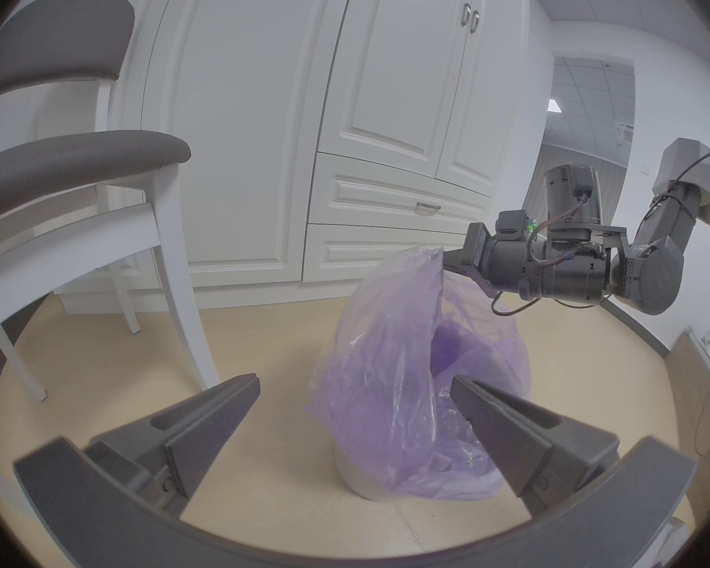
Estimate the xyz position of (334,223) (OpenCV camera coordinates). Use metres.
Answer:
(-0.055, -0.166, 0.571)

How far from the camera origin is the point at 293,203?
0.495m

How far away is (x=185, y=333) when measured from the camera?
20.0 centimetres

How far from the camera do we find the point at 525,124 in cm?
134.1

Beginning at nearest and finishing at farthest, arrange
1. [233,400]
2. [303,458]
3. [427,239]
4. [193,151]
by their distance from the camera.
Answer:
[233,400]
[303,458]
[193,151]
[427,239]

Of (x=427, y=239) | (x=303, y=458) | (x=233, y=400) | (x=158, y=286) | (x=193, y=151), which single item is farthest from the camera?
(x=427, y=239)

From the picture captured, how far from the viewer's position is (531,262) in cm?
17.6

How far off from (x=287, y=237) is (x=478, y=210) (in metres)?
0.781

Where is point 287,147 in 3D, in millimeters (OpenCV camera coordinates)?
(-152, -307, 415)

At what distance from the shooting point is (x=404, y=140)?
517 millimetres

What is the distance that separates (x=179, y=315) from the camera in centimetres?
18.7

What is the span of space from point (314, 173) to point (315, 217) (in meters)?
0.114

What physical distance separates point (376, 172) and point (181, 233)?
1.651ft

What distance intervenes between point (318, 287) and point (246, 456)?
49.4 cm

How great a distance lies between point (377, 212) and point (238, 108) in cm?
44.5

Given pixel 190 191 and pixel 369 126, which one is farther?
pixel 369 126

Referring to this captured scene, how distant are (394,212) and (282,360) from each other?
0.517 m

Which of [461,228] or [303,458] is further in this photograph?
[461,228]

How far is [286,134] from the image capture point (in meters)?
0.398

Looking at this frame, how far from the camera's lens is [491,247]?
0.205 metres

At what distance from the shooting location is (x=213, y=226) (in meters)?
0.439

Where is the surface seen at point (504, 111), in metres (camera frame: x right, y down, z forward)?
(0.595, -0.671, 0.578)

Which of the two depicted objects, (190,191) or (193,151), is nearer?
(193,151)
